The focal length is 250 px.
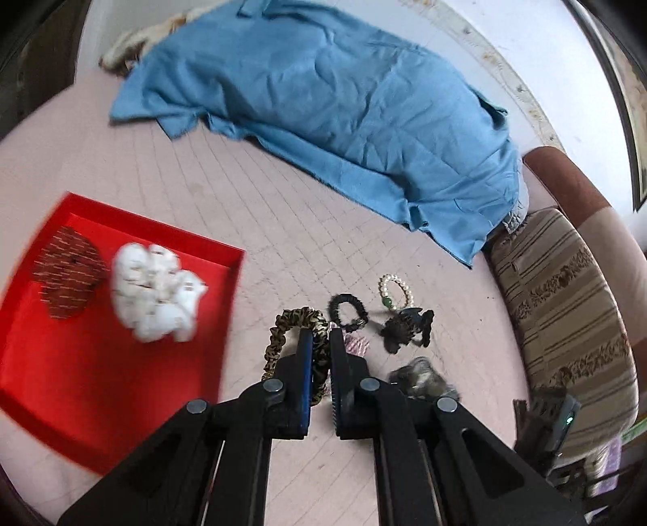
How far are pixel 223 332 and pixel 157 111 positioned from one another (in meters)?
0.416

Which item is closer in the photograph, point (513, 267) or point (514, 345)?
point (514, 345)

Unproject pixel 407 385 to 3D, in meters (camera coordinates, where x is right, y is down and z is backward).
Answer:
(0.080, 0.107, -0.207)

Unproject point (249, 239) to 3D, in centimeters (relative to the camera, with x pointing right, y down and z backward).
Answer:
(-8.9, -3.9, -29.6)

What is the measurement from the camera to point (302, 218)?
0.365 m

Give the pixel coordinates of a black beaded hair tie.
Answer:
[347,310]

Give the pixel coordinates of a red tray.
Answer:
[81, 389]

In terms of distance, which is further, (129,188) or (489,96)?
(489,96)

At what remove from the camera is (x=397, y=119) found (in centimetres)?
40.3

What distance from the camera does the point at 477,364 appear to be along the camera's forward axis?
38.5 centimetres

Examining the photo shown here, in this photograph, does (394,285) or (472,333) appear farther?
(472,333)

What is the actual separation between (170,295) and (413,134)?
0.494m

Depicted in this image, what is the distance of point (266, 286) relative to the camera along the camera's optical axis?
27.3 centimetres

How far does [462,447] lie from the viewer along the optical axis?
4.6cm

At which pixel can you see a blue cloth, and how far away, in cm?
[324, 105], 38.4 cm

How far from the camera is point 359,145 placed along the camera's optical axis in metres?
0.442

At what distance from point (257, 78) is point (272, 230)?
29.8 cm

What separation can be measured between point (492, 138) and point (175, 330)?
2.381ft

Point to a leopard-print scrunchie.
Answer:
(289, 330)

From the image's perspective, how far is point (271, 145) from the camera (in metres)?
0.424

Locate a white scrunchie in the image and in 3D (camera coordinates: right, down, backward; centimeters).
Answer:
(156, 291), at (-14.3, 1.8, -18.0)

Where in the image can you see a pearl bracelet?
(398, 289)

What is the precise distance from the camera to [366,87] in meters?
0.373
